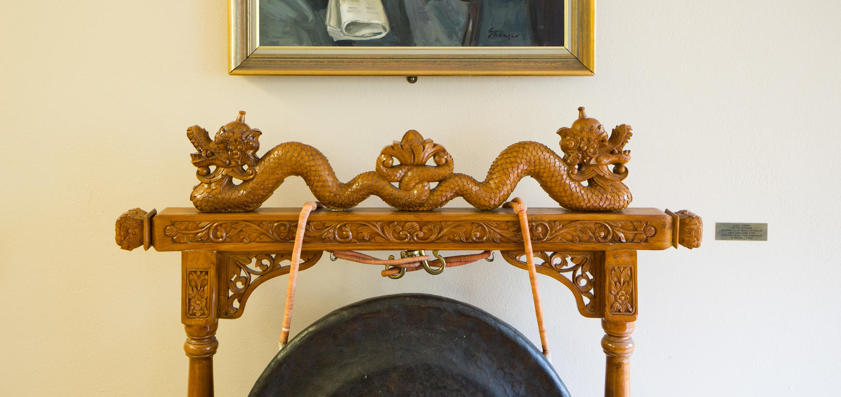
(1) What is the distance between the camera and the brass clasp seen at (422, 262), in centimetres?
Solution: approx. 124.2cm
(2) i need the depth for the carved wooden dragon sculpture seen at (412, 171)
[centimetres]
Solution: approx. 118.6cm
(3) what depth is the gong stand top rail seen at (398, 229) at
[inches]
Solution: approx. 46.7in
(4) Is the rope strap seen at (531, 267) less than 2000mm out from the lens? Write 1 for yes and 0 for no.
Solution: 1
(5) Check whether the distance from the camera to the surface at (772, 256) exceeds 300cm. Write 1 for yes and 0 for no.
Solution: 0
